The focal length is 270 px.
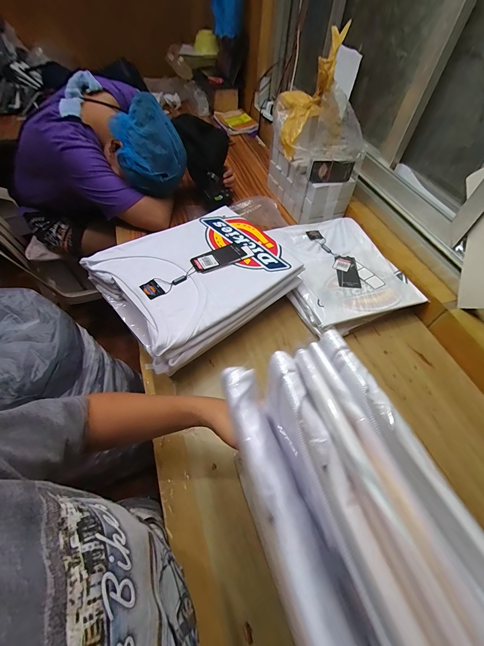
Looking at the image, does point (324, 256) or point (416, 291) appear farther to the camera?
point (324, 256)

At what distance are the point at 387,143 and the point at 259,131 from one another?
2.208ft

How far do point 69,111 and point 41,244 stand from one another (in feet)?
1.65

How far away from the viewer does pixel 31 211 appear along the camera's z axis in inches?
36.38

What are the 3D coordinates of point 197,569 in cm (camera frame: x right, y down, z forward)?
(-5.9, 32.9, 36.7)

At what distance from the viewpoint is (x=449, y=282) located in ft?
1.95

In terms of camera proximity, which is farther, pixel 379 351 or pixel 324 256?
pixel 324 256

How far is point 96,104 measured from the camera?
29.23 inches

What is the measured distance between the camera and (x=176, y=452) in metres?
0.44

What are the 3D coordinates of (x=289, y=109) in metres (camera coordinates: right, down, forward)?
(0.123, -0.552, 0.710)

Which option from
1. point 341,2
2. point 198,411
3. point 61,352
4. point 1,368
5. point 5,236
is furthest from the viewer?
point 5,236

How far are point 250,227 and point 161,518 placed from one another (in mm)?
570

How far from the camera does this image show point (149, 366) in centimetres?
51.9

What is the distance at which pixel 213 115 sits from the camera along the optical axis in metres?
1.28

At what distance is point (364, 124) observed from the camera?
892 millimetres

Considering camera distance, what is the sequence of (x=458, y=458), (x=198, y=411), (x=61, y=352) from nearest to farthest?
(x=198, y=411) < (x=458, y=458) < (x=61, y=352)

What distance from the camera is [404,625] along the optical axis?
0.13 meters

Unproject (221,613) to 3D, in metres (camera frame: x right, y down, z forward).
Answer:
(-0.026, 0.363, 0.344)

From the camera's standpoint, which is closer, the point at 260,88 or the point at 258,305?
the point at 258,305

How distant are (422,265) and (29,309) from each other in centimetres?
96.0

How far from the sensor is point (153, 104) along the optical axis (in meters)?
0.67

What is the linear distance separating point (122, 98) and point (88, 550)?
1012 millimetres

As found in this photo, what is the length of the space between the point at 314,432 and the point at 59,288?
56.54 inches
